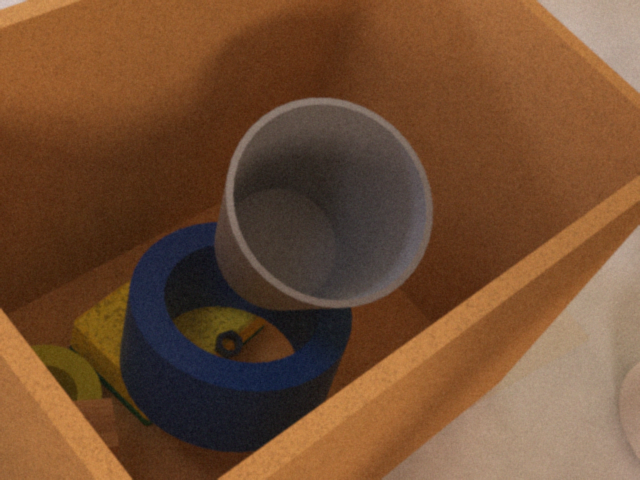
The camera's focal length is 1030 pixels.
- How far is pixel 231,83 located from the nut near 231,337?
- Approximately 5.2 in
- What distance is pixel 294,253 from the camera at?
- Approximately 19.9 in
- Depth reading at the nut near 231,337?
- Approximately 21.4 in
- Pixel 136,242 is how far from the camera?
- Approximately 23.6 in
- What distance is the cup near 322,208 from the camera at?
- Approximately 20.3 in
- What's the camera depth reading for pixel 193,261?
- Approximately 20.4 in
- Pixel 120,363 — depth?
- Approximately 20.1 in
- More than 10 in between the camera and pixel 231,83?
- Yep
